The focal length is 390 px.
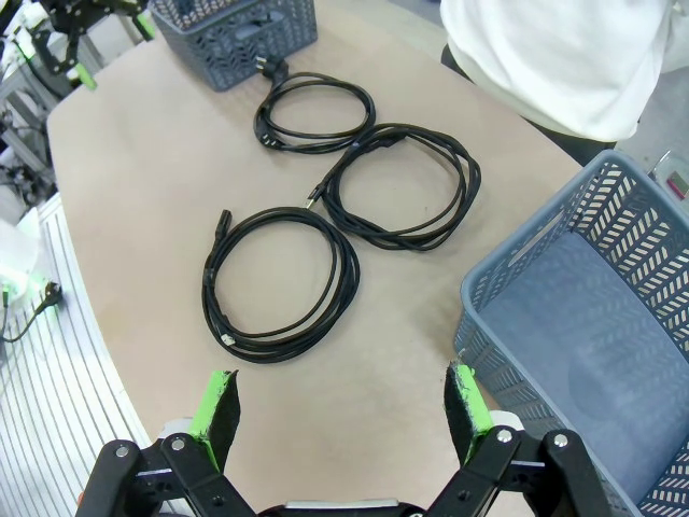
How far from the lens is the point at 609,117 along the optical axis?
393mm

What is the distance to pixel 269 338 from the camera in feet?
1.251

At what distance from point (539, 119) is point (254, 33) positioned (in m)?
0.429

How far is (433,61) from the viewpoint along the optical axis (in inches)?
20.83

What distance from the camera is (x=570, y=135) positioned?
0.447m

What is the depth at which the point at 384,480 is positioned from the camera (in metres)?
0.314

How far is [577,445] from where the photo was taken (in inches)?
3.39

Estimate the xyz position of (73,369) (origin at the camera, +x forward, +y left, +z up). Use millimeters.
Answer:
(543, 468, -178)

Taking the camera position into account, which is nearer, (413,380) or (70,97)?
(413,380)

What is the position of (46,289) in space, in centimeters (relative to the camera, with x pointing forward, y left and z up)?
(57.4, 55.2, -4.1)

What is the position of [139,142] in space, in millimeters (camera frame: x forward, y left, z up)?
(534, 322, 196)

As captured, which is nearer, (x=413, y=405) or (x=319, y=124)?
(x=413, y=405)

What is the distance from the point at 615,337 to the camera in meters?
0.332

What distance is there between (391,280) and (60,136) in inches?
26.99

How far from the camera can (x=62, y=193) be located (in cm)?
51.8

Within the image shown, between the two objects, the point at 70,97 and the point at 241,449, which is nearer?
the point at 241,449

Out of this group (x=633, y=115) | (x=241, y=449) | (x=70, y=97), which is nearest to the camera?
(x=241, y=449)

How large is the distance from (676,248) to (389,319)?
0.970 ft

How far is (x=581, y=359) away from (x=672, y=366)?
0.126m

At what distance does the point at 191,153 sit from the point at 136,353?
28.3 centimetres

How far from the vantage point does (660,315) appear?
323 millimetres

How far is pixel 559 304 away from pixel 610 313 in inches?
2.53

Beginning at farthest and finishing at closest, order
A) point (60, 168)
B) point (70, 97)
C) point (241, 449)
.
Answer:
1. point (70, 97)
2. point (60, 168)
3. point (241, 449)
